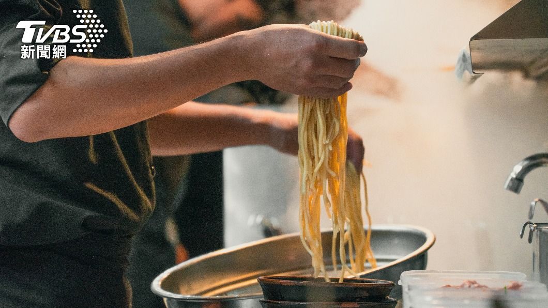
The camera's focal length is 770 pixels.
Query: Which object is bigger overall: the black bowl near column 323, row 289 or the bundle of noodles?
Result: The bundle of noodles
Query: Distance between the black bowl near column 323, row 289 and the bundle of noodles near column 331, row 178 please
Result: 15.4cm
